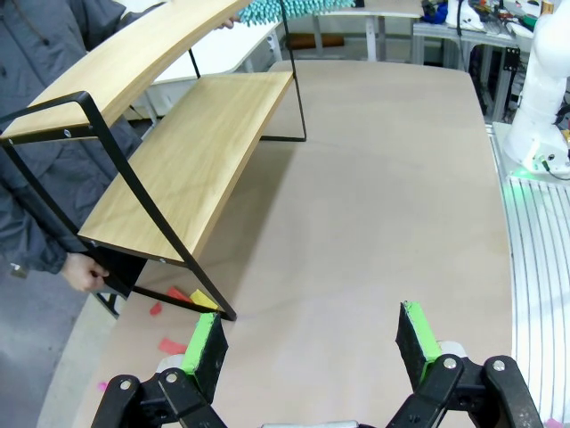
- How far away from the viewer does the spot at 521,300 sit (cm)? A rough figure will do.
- It's 51 cm away.
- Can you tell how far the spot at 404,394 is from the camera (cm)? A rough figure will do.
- Maybe 34 cm.
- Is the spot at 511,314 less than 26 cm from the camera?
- no
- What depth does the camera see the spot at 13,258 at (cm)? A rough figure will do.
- I'd say 47 cm.
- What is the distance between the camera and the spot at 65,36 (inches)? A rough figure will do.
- Roughly 17 in.
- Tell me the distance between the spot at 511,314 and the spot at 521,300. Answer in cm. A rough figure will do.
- The distance is about 20 cm.
